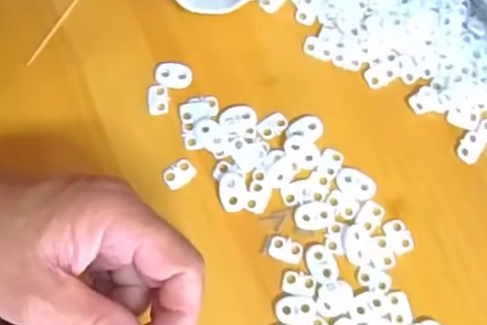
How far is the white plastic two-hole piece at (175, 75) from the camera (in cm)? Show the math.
Endpoints: (154, 75), (192, 76)
Actual size ~ 2.4 cm
Size in the image = sqrt((192 - 154)**2 + (76 - 75)**2) = 38 px
Focal length ~ 640 px
Depth = focal length * actual size / size in the image = 640 * 2.4 / 38 = 40.4 cm
